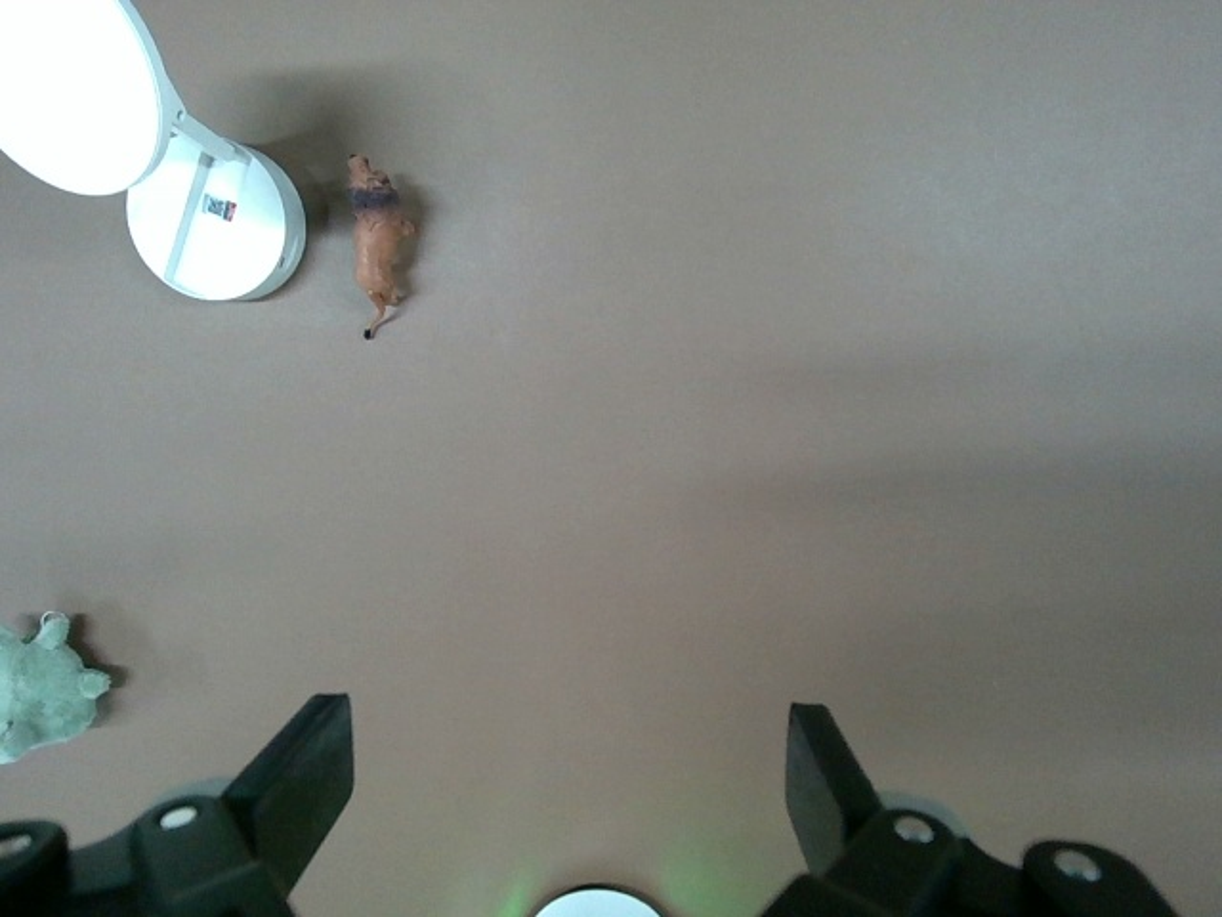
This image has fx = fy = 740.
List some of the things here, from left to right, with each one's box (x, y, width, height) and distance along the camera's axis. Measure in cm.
1. white desk lamp: [0, 0, 306, 300], 35.9 cm
2. green plush toy: [0, 611, 111, 153], 61.3 cm
3. white round object: [0, 0, 181, 195], 35.7 cm
4. white round object: [126, 136, 180, 164], 54.3 cm
5. brown toy animal: [348, 155, 66, 185], 51.1 cm

